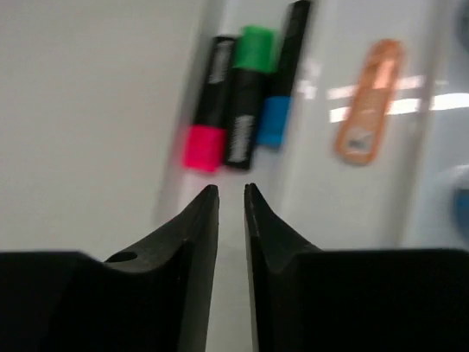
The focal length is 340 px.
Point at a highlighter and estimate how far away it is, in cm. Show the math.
Location: (277, 103)
Opposite edges: (268, 146), (300, 0)
Size in pixels = sqrt((300 - 268)^2 + (146 - 0)^2) = 149 px
True size ≈ 10.8 cm
Depth = focal length * true size / size in pixels = 340 * 10.8 / 149 = 24.6 cm
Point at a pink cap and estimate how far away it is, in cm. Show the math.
Location: (204, 149)
Opposite edges: (200, 170), (209, 126)
Size in pixels = sqrt((209 - 200)^2 + (170 - 126)^2) = 45 px
True size ≈ 3.2 cm
Depth = focal length * true size / size in pixels = 340 * 3.2 / 45 = 24.2 cm
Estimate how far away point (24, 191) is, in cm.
32.1
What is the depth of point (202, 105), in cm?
25.5
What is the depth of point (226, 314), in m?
0.253
